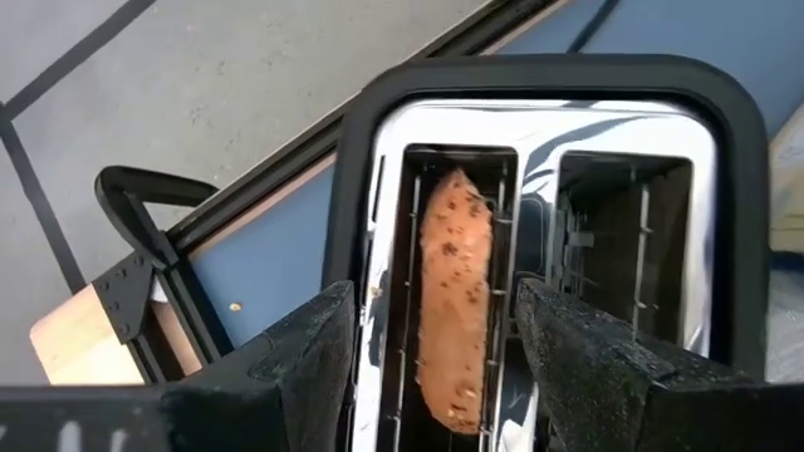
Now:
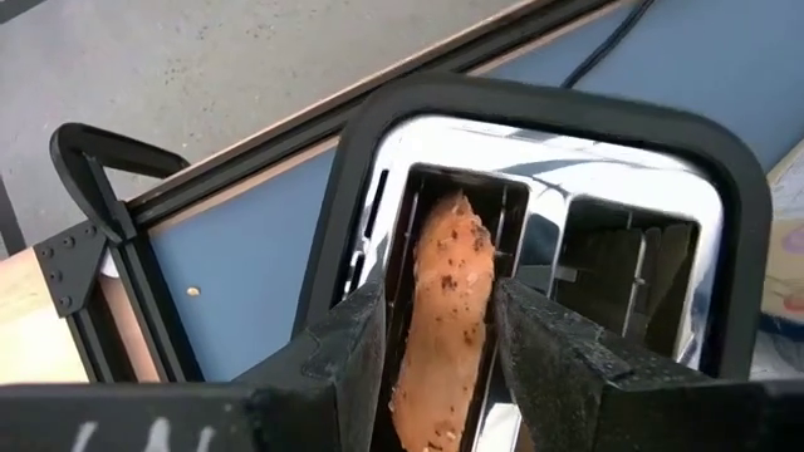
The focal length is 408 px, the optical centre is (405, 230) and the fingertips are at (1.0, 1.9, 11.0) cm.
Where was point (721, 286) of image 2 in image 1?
[724, 222]
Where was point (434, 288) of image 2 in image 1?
[437, 257]
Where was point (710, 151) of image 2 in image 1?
[695, 89]
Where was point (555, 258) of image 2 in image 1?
[553, 214]
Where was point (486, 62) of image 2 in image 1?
[487, 46]
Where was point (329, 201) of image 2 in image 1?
[336, 193]
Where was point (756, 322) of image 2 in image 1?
[767, 262]
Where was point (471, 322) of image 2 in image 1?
[473, 281]
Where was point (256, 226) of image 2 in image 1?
[286, 238]
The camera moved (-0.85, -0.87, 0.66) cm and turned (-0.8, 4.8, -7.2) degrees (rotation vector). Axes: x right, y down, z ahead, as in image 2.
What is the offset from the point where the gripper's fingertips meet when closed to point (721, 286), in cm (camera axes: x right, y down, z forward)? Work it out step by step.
Same point in image 1: (724, 222)
Lens distortion: small
Corrected for the turn = (724, 222) rotated by (0.8, -4.8, 7.2) degrees = (671, 253)
Disparity in x = 671 - 721 = -50 px
Pixels from centre = 671 - 405 = 266 px
Depth = (focal length * move right - pixels from centre * move ahead) / disparity = (408 * (-0.85) - 266 * 0.66) / (-50) = (-346.8 - 175.56) / (-50) = -522.36 / (-50) = 10.4 cm
Right of the camera ≈ 8.2 cm
Down from the camera ≈ 1.5 cm
Offset = (right, down, depth) - fingertips = (8.2, 1.5, 10.4) - (1.0, 1.9, 11.0) = (7.2, -0.4, -0.6) cm
Between the fingers? no
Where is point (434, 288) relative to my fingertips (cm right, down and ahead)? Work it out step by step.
Same point in image 1: (437, 257)
Lens distortion: small
Corrected for the turn = (437, 257) rotated by (0.8, -4.8, 7.2) degrees = (400, 253)
Disparity in y = 253 - 288 = -35 px
Pixels from centre = 253 - 230 = 23 px
Depth = (focal length * move down - pixels from centre * move ahead) / disparity = (408 * (-0.87) - 23 * 0.66) / (-35) = (-354.96 - 15.18) / (-35) = -370.14 / (-35) = 10.6 cm
Right of the camera = (x - centre x) * depth / focal length = (434 - 405) * 10.6 / 408 = 0.8 cm
Down from the camera = (y - centre y) * depth / focal length = (288 - 230) * 10.6 / 408 = 1.5 cm
Offset = (right, down, depth) - fingertips = (0.8, 1.5, 10.6) - (1.0, 1.9, 11.0) = (-0.2, -0.4, -0.4) cm
Between the fingers? yes
